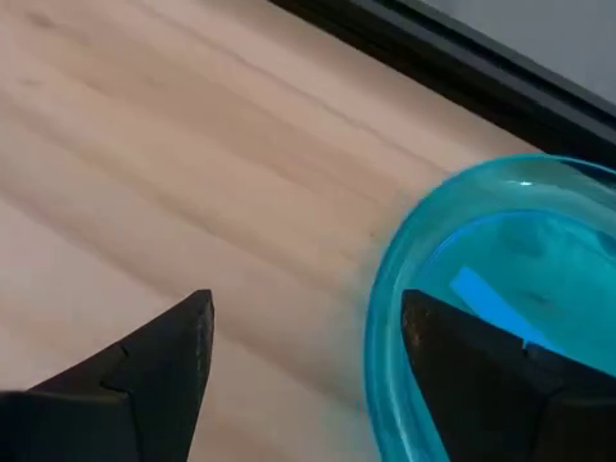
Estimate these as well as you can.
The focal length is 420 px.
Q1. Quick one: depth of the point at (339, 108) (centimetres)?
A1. 18.6 cm

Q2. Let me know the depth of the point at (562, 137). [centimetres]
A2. 19.2 cm

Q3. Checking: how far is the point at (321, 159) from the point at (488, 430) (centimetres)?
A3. 12.4 cm

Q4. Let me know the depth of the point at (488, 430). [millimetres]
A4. 74 mm

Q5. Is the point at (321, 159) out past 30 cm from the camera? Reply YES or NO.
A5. NO

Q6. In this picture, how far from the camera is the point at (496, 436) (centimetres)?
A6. 7.3 cm

